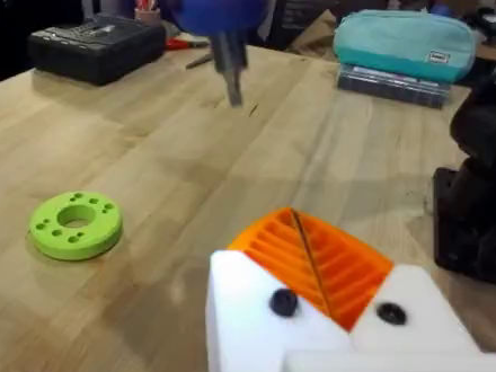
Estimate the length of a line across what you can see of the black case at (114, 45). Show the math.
Physical size ≈ 26.8 cm
Edge pixels: (36, 67), (165, 31)
Apparent size = √((165 - 36)² + (67 - 31)²) = 134 px
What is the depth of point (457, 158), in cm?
58.5
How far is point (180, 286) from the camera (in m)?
0.369
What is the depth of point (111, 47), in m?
0.716
